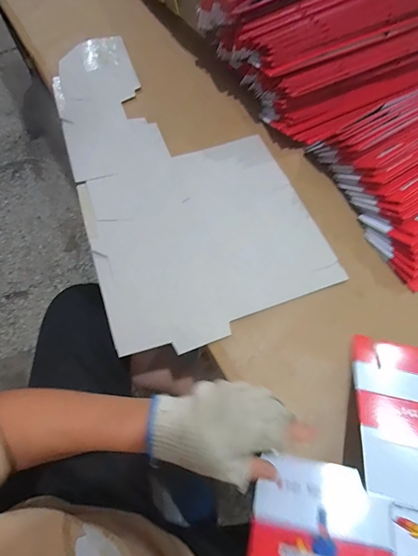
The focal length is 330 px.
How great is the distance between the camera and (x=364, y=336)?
472mm

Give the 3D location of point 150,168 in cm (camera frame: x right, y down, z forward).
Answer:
(-11.0, -20.7, 61.5)

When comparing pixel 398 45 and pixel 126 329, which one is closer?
pixel 126 329

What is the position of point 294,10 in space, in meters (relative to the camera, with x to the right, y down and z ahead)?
(0.154, -0.480, 0.584)

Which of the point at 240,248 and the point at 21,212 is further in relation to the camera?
the point at 21,212

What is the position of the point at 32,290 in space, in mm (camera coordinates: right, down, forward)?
(-680, 47, 1252)

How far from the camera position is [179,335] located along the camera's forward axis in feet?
1.598

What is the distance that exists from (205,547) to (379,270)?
0.482m

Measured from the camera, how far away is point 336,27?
57.7 cm

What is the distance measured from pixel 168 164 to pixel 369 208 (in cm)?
36.8

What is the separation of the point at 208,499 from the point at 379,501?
307 millimetres

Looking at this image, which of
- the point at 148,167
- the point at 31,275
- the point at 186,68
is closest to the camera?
the point at 148,167

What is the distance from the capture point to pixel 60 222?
1362mm

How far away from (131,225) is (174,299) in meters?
0.158

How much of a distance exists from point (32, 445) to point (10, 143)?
5.325 feet

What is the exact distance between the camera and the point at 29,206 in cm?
140.6

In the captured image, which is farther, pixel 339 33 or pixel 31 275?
pixel 31 275

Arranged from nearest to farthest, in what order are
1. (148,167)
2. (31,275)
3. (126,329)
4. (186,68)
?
(126,329) < (148,167) < (186,68) < (31,275)

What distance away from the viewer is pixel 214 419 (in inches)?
12.98

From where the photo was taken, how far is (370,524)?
0.325m

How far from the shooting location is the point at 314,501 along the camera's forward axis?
1.131ft

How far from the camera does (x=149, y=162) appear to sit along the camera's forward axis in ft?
2.038

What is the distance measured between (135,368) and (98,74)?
66.3 centimetres
